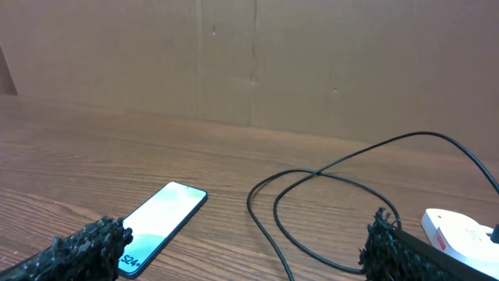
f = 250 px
Question: Distance from the jaw tips to the white adapter along the approach axis, in m?
Answer: approx. 0.131 m

Question: on the wrist cam picture how far up or down is the white adapter from where the fingers aim
[m]
Answer: down: 0.136 m

Question: gripper has to go left to reach the white adapter?
Answer: no

